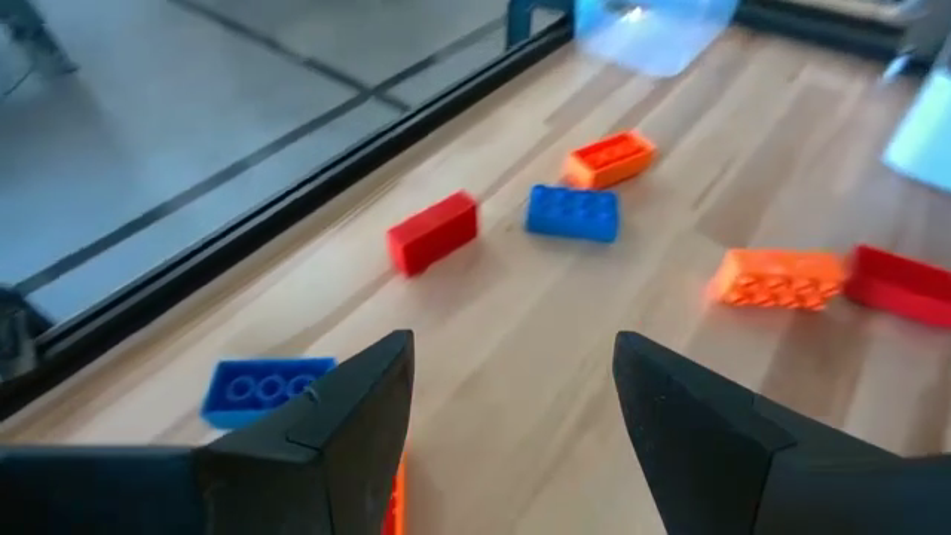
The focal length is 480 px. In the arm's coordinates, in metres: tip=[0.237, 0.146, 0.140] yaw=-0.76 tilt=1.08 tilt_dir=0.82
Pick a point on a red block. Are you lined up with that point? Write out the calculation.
Red block: at (440, 229)
Going straight down, the gripper lands at: (507, 532)
Offset right in the image ~ -0.039 m
Offset up in the image ~ 0.176 m
Image right, in the arm's axes = (cos(yaw), sin(yaw)) = (cos(-0.76), sin(-0.76)) = (0.725, -0.689)
Image up, in the arm's axes = (-sin(yaw), cos(yaw)) = (0.689, 0.725)
Move = offset right * image right + offset up * image up = -0.039 * (0.725, -0.689) + 0.176 * (0.689, 0.725) = (0.093, 0.154) m
Target = tip + move = (0.237, 0.146) + (0.093, 0.154) = (0.330, 0.300) m
Distance to move = sqrt(0.093**2 + 0.154**2) = 0.180 m
Lined up (within 0.02 m)? 0.180 >= 0.02, so no
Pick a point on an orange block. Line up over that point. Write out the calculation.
Orange block: at (612, 161)
Going straight down, the gripper lands at: (507, 532)
Offset right in the image ~ 0.092 m
Offset up in the image ~ 0.257 m
Image right, in the arm's axes = (cos(yaw), sin(yaw)) = (cos(-0.76), sin(-0.76)) = (0.725, -0.689)
Image up, in the arm's axes = (-sin(yaw), cos(yaw)) = (0.689, 0.725)
Move = offset right * image right + offset up * image up = 0.092 * (0.725, -0.689) + 0.257 * (0.689, 0.725) = (0.244, 0.123) m
Target = tip + move = (0.237, 0.146) + (0.244, 0.123) = (0.481, 0.269) m
Distance to move = sqrt(0.244**2 + 0.123**2) = 0.273 m
Lined up to begin with (within 0.02 m)? 0.273 >= 0.02, so no
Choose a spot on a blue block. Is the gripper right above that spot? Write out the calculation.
Blue block: at (569, 213)
Going straight down, the gripper lands at: (507, 532)
Offset right in the image ~ 0.051 m
Offset up in the image ~ 0.199 m
Image right, in the arm's axes = (cos(yaw), sin(yaw)) = (cos(-0.76), sin(-0.76)) = (0.725, -0.689)
Image up, in the arm's axes = (-sin(yaw), cos(yaw)) = (0.689, 0.725)
Move = offset right * image right + offset up * image up = 0.051 * (0.725, -0.689) + 0.199 * (0.689, 0.725) = (0.174, 0.109) m
Target = tip + move = (0.237, 0.146) + (0.174, 0.109) = (0.411, 0.255) m
Distance to move = sqrt(0.174**2 + 0.109**2) = 0.205 m
Lined up (within 0.02 m)? 0.205 >= 0.02, so no
